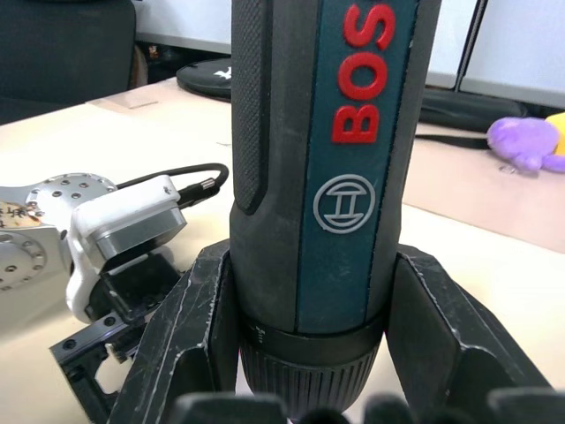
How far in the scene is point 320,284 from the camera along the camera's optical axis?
69 mm

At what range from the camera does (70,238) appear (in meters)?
0.168

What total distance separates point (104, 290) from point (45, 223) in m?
0.069

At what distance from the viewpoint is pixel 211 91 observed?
66.3cm

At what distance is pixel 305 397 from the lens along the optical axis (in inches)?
3.23

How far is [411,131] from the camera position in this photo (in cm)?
6.4

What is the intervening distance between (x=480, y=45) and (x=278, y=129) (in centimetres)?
82.7

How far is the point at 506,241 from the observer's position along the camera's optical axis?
0.309m

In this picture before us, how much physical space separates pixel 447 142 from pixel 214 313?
50.6 centimetres

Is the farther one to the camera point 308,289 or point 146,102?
point 146,102

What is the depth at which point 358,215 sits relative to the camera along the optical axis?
65mm

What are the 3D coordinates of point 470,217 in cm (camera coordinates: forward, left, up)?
(34.1, -18.3, -0.9)

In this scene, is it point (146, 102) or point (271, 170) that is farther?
point (146, 102)

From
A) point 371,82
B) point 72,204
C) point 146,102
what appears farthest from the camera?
point 146,102

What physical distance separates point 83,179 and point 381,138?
23.5 cm

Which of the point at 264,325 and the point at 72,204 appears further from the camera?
the point at 72,204

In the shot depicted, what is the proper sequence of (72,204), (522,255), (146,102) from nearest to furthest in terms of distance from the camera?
(72,204) < (522,255) < (146,102)

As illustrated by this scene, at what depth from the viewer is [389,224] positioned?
0.226 feet

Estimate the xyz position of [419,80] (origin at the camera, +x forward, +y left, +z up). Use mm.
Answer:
(62, -24, 23)

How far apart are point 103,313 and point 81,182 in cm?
9.6

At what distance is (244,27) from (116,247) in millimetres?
117

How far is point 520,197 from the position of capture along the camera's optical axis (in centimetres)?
37.5

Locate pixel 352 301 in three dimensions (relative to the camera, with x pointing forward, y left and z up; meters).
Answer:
(0.072, -0.014, -0.019)
